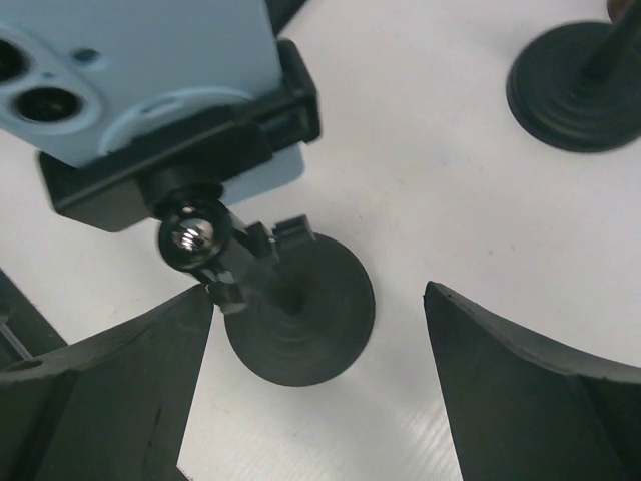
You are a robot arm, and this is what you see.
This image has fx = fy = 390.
### If this photo were flipped top-to-bottom, on which side would the phone appear, left or right?
left

### To extend this photo's scene beyond the phone, continuing away from the gripper, should I add canvas on the right or left edge?
left

### One statement says the clamp stand at (575, 79) is right of the image centre; another says it is left. Which should be accepted, the first or the second?
the first

